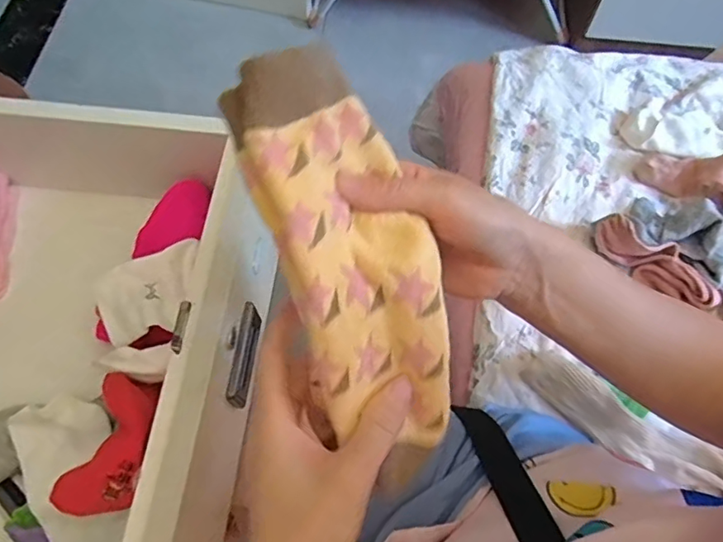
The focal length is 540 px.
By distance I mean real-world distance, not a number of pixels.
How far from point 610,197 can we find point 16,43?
76.05 inches

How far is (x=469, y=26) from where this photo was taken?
65.40 inches

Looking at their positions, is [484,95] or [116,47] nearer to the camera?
[484,95]

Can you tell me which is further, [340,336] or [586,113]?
[586,113]

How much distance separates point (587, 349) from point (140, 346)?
13.43 inches

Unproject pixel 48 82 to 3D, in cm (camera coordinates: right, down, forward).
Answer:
(-91.7, -55.3, 157.4)

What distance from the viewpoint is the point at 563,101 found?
774mm

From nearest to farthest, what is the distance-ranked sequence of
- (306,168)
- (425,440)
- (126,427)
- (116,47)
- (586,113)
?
(306,168) < (425,440) < (126,427) < (586,113) < (116,47)

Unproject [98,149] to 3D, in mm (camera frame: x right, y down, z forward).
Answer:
(-305, -142, 625)

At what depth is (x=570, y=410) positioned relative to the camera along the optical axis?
0.588m

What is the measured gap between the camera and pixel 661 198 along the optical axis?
0.713 metres

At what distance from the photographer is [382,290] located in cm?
26.8

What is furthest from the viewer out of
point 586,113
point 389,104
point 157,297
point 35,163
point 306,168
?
point 389,104

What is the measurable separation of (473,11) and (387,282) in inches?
63.09

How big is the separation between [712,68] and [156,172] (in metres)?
0.836

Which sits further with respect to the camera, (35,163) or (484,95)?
(484,95)

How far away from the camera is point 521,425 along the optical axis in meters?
0.530

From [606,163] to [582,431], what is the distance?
36.8 centimetres

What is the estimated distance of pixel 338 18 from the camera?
1.700 m

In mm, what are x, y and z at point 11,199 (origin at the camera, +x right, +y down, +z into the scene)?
(-385, -79, 591)

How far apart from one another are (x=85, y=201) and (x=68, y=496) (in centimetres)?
34.9

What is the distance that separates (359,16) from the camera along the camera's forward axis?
66.64 inches

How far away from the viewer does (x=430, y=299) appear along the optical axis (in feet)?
0.885
